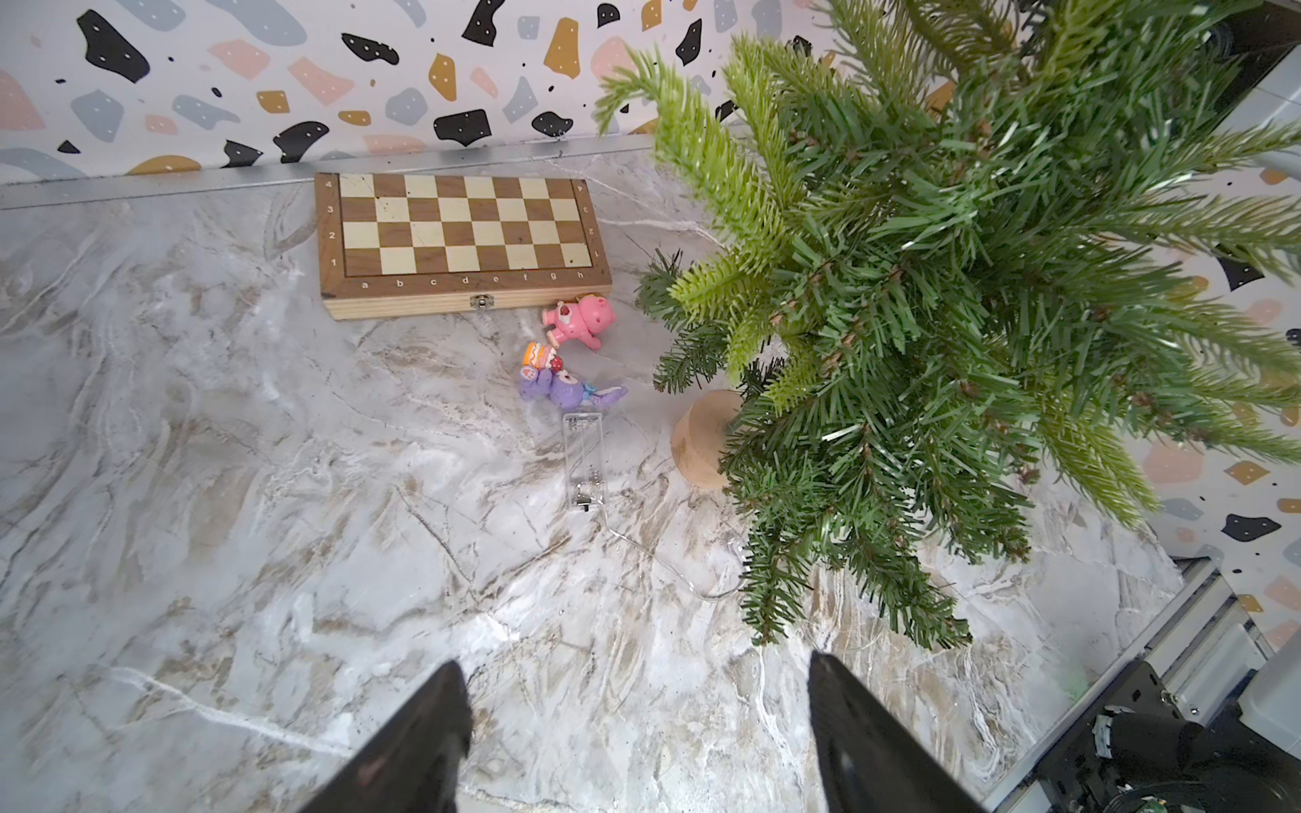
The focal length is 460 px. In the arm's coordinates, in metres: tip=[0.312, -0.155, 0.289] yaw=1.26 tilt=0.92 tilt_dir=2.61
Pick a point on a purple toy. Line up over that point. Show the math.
Purple toy: pixel (562, 387)
Spot straight below the gripper: (542, 654)
Offset right in the image ≈ -0.002 m
Offset up in the image ≈ 0.189 m
Image right, in the arm's axes = (cos(yaw), sin(yaw)) = (cos(1.26), sin(1.26)) = (0.306, 0.952)
Image up, in the arm's axes = (-sin(yaw), cos(yaw)) = (-0.952, 0.306)
Move = offset right · image right + offset up · image up = -0.002 · (0.306, 0.952) + 0.189 · (-0.952, 0.306) = (-0.181, 0.056) m
New position = tip + move = (0.312, -0.155) + (-0.181, 0.056) = (0.131, -0.099) m
Length of the move = √((-0.181)² + 0.056²) = 0.189 m
Lined up to begin with (within 0.02 m)? 0.189 ≥ 0.02, so no
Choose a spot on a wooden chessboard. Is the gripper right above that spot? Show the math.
Wooden chessboard: pixel (431, 244)
Spot straight below the gripper: (542, 654)
Offset right in the image ≈ -0.123 m
Offset up in the image ≈ 0.301 m
Image right, in the arm's axes = (cos(yaw), sin(yaw)) = (cos(1.26), sin(1.26)) = (0.306, 0.952)
Image up, in the arm's axes = (-sin(yaw), cos(yaw)) = (-0.952, 0.306)
Move = offset right · image right + offset up · image up = -0.123 · (0.306, 0.952) + 0.301 · (-0.952, 0.306) = (-0.324, -0.025) m
New position = tip + move = (0.312, -0.155) + (-0.324, -0.025) = (-0.012, -0.180) m
Length of the move = √((-0.324)² + (-0.025)²) = 0.325 m
Lined up (within 0.02 m)? 0.325 ≥ 0.02, so no
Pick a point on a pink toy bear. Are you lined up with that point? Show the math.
Pink toy bear: pixel (585, 317)
Spot straight below the gripper: (542, 654)
Offset right in the image ≈ 0.014 m
Offset up in the image ≈ 0.261 m
Image right, in the arm's axes = (cos(yaw), sin(yaw)) = (cos(1.26), sin(1.26)) = (0.306, 0.952)
Image up, in the arm's axes = (-sin(yaw), cos(yaw)) = (-0.952, 0.306)
Move = offset right · image right + offset up · image up = 0.014 · (0.306, 0.952) + 0.261 · (-0.952, 0.306) = (-0.244, 0.093) m
New position = tip + move = (0.312, -0.155) + (-0.244, 0.093) = (0.068, -0.062) m
Length of the move = √((-0.244)² + 0.093²) = 0.261 m
Lined up (within 0.02 m)? 0.261 ≥ 0.02, so no
